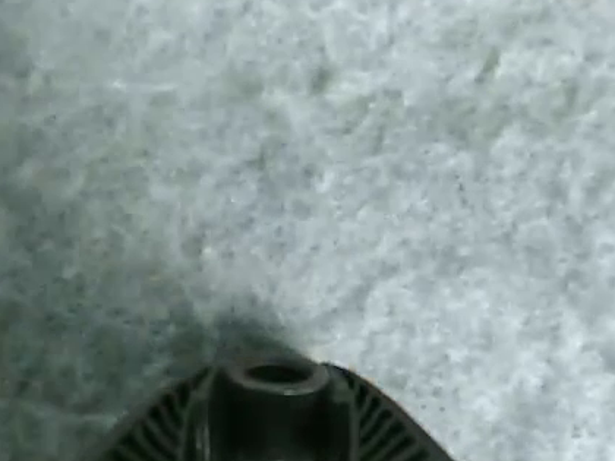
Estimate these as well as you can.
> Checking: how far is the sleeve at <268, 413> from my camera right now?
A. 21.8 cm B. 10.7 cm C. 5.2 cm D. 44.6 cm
B
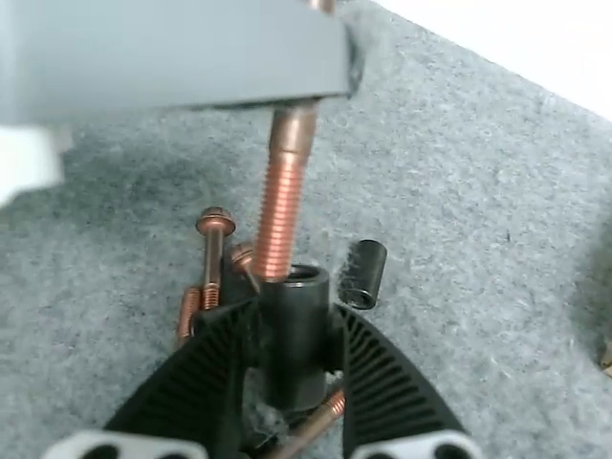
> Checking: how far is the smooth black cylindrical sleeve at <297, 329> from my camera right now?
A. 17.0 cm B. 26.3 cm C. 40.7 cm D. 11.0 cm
D
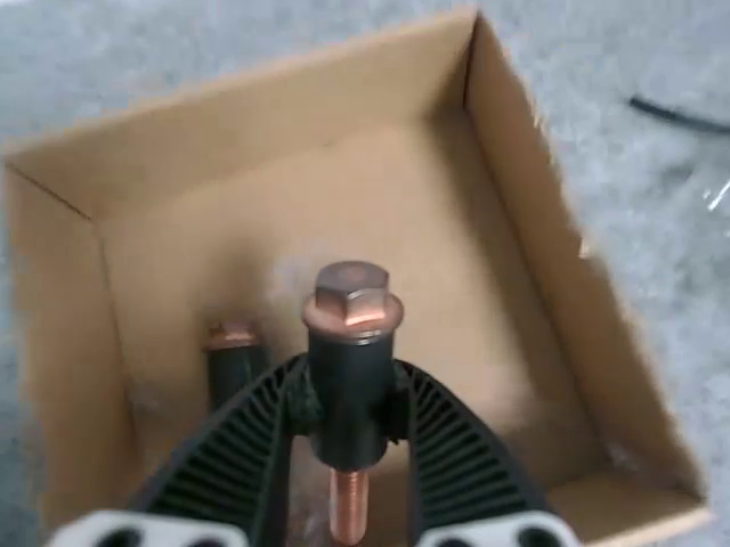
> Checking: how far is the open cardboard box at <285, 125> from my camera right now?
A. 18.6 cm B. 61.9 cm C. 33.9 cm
A
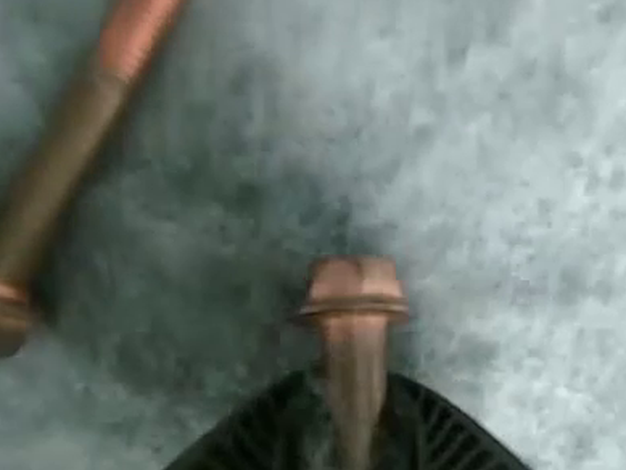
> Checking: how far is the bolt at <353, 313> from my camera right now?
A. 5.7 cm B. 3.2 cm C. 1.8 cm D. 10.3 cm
D
